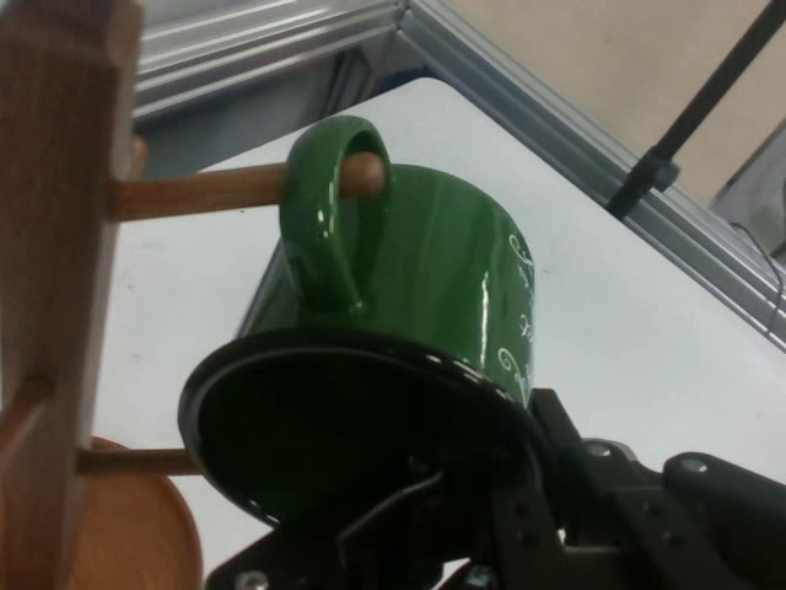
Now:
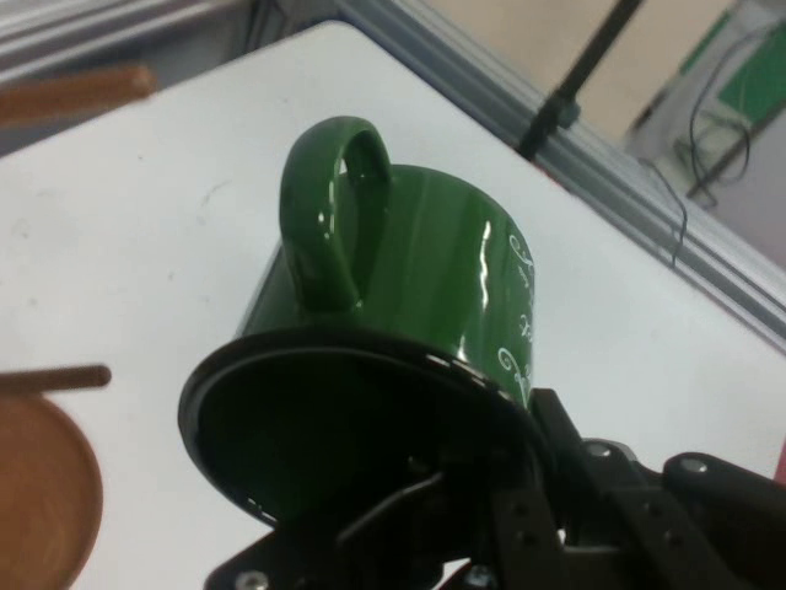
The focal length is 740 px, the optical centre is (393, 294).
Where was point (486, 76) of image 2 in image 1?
[574, 135]
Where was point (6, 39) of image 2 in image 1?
hidden
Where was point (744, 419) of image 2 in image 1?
out of view
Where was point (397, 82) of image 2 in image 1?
[489, 140]
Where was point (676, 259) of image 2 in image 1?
[770, 331]
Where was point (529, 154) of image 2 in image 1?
[619, 214]
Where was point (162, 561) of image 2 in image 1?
out of view
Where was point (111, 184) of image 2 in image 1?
[213, 238]
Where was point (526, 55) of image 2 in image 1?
[613, 115]
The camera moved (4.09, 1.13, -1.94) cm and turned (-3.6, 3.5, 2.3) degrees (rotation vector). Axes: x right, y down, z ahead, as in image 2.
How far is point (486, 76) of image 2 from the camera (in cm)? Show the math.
Match in image 1: (574, 135)
Lens distortion: small
Corrected for the turn = (574, 135) rotated by (3.6, -3.5, -2.3) degrees = (522, 82)
Parallax in x = 522 − 486 = 36 px
Pixels from centre = 522 − 393 = 129 px
Depth = (focal length × move right − pixels from centre × move ahead) / parallax = (740 × 4.09 − 129 × (-1.94)) / 36 = (3026.6 − (-250.26)) / 36 = 3276.86 / 36 = 91.0 cm
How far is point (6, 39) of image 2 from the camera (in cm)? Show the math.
Match in image 1: hidden, so can't triangulate
Depth by eye ≈ 66.5 cm
